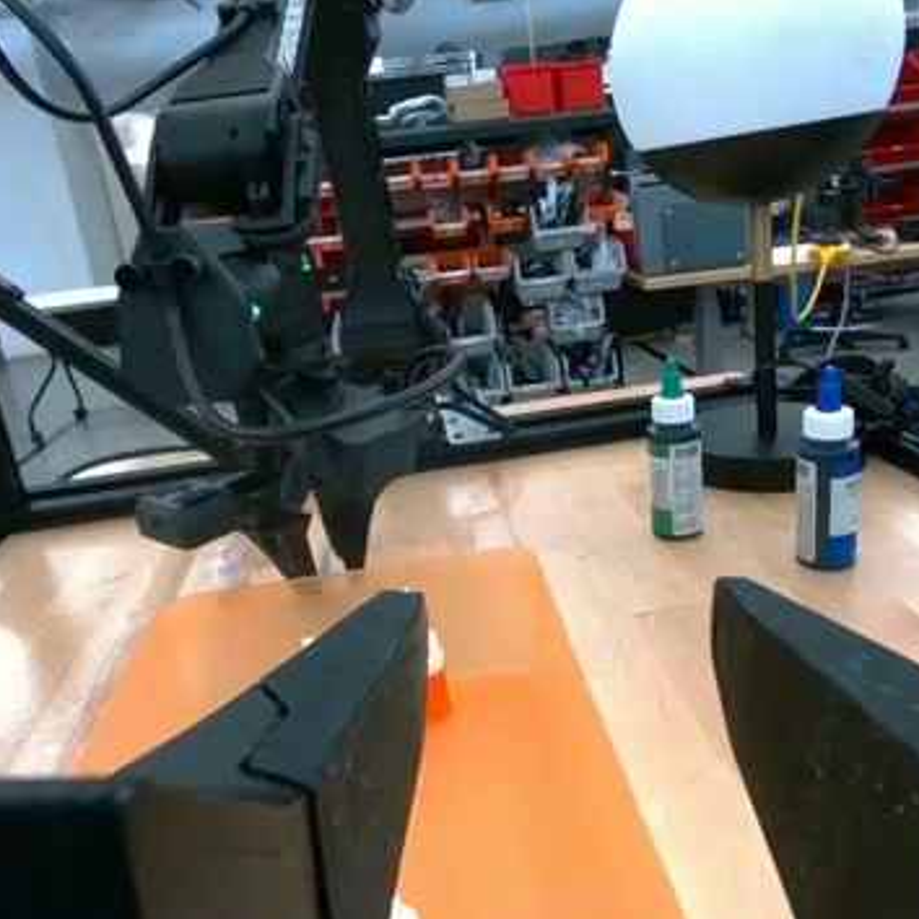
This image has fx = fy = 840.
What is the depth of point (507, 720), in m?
0.400
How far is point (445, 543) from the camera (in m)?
0.606
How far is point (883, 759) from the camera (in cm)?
6.8
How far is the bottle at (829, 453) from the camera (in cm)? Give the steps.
Real size ≈ 12.0 cm
Opposite edges: (829, 367), (829, 569)
Size in pixels = 569 - 367 = 202 px
Depth = focal length × real size / size in pixels = 840 × 12.0 / 202 = 49.9 cm
